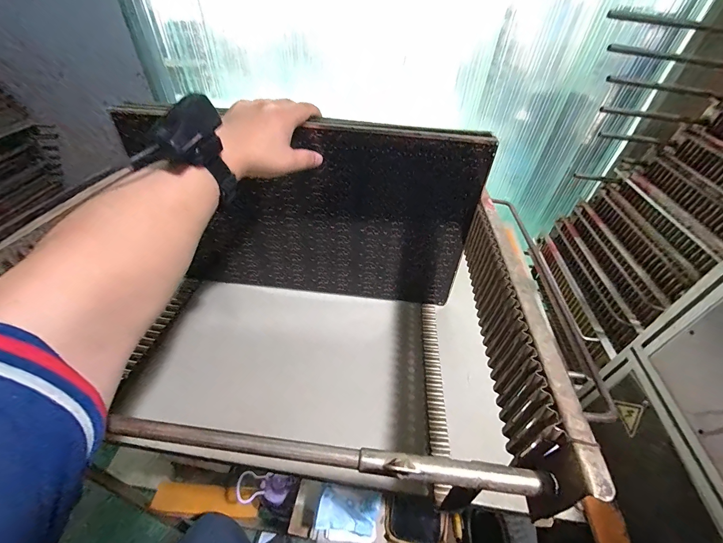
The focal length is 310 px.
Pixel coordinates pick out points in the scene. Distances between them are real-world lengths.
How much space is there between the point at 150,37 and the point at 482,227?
5.088 feet

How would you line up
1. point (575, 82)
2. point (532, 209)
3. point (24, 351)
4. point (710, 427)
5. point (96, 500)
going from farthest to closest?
point (532, 209)
point (575, 82)
point (96, 500)
point (710, 427)
point (24, 351)

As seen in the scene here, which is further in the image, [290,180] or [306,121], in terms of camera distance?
[290,180]

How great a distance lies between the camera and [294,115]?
0.377m

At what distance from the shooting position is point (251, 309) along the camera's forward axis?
1.839 ft

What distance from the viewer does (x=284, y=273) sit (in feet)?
1.901

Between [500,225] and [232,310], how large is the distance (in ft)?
1.501

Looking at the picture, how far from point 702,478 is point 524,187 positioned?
4.330 feet

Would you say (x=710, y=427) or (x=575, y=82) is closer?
(x=710, y=427)

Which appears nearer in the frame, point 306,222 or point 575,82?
point 306,222

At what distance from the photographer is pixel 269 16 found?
115.4 cm

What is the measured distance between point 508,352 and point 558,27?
132.3cm

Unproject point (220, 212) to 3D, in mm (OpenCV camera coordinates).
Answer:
(-231, -97, 509)

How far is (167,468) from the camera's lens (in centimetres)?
79.8

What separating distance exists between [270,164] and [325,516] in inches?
20.99

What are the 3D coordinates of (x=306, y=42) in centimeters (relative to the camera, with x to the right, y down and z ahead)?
(-22.1, -92.5, 125.3)

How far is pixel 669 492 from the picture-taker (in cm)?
45.9

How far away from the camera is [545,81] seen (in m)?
1.174

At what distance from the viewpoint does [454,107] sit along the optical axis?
4.830ft

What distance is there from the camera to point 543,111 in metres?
1.237

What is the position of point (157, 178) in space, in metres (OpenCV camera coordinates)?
(-0.171, -0.078, 0.260)

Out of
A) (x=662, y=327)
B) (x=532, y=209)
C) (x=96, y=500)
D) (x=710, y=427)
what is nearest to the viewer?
(x=710, y=427)

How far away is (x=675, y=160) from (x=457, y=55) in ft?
3.412
